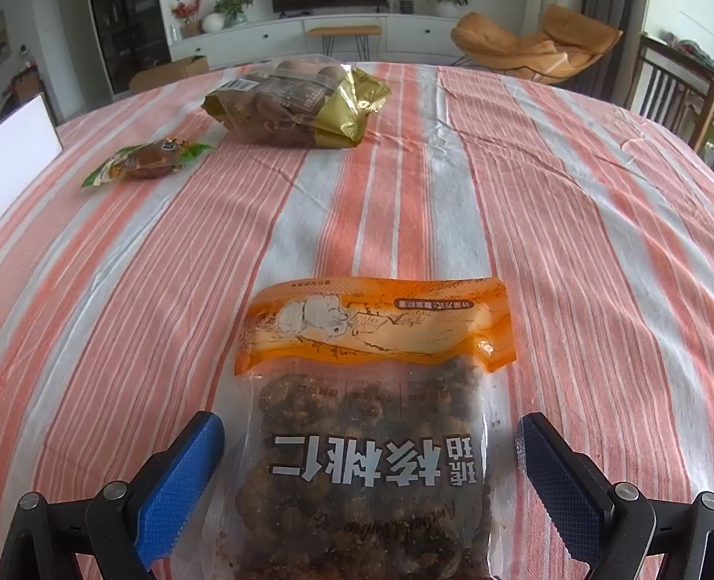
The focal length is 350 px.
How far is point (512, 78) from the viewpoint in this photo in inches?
15.59

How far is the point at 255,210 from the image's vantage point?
0.194 meters

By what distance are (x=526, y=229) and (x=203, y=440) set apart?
0.182 m

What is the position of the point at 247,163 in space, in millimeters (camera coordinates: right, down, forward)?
(-78, -91, 233)

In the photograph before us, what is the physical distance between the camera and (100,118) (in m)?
0.412

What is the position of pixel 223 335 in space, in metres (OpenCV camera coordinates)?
(-0.056, 0.018, 0.140)

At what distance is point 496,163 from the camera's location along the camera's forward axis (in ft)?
0.730

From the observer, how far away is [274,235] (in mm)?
178

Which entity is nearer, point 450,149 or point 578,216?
point 578,216

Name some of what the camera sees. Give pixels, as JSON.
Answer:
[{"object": "clear walnut bag", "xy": [371, 394]}]

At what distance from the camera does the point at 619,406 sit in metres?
0.109

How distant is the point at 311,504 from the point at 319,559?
0.050 feet

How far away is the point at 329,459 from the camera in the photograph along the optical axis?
0.085 m

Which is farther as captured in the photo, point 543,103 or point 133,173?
point 543,103

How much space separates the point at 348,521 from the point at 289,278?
0.109 meters

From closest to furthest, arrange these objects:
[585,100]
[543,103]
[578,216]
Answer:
[578,216] → [543,103] → [585,100]

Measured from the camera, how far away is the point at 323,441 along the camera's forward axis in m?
0.089

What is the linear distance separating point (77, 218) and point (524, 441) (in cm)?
32.6
